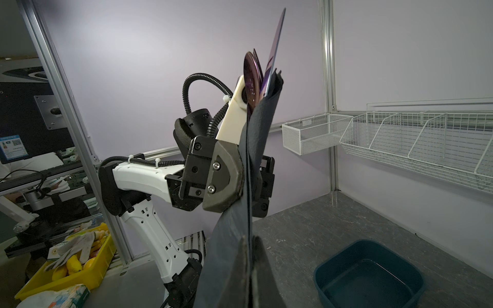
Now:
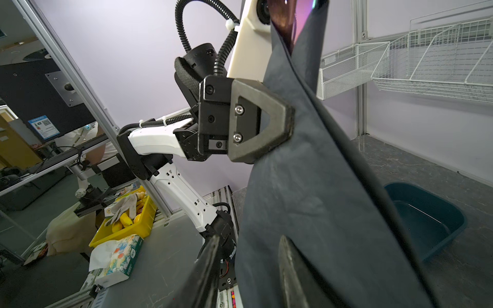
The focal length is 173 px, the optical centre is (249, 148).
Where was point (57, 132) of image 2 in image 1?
[25, 153]
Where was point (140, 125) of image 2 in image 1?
[129, 159]
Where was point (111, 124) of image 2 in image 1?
[90, 153]
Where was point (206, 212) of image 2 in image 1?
[176, 259]
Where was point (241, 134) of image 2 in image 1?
moved
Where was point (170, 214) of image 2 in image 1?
[131, 261]
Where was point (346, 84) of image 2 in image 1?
[319, 144]
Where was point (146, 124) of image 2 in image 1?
[136, 160]
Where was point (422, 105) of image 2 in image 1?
[381, 170]
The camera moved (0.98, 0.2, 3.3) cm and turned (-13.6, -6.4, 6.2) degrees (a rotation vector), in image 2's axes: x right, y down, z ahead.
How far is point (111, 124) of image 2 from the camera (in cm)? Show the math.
Match in image 1: (90, 153)
Lens distortion: small
Without the rotation = (90, 153) rotated by (13.6, 6.4, -6.2) degrees = (120, 128)
Shift in x = 120 - 111 = 9 px, too small to triangulate
Estimated depth: about 62.1 cm
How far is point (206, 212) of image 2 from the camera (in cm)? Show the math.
Match in image 1: (176, 259)
Lens distortion: small, but non-square pixels can throw off triangulation
Estimated depth: about 47.4 cm
